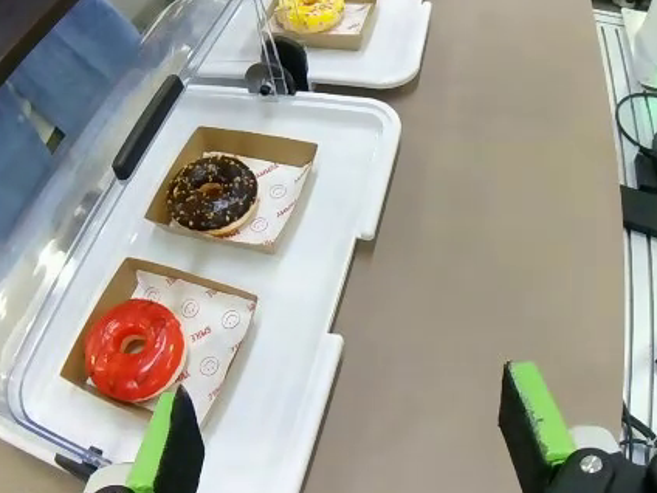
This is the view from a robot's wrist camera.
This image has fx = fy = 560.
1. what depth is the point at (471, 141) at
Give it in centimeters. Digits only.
59.3
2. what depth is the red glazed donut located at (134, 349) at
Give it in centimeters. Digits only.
46.8
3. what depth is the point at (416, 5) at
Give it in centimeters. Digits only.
72.8
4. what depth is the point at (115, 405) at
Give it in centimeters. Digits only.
44.2
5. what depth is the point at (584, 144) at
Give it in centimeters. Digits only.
57.8
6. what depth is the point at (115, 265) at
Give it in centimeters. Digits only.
53.5
